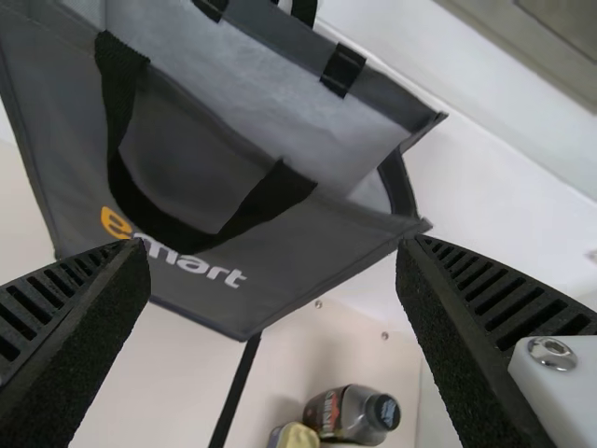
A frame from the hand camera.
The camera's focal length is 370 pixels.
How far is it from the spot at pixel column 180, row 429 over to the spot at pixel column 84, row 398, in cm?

I'd say 45.7 centimetres.

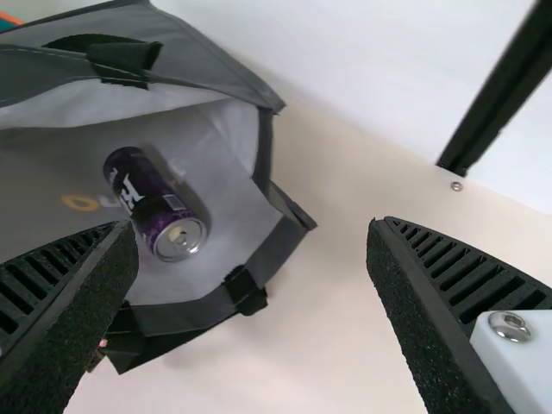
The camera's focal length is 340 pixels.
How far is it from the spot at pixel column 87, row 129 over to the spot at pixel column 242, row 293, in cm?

I'd say 30.3 centimetres.

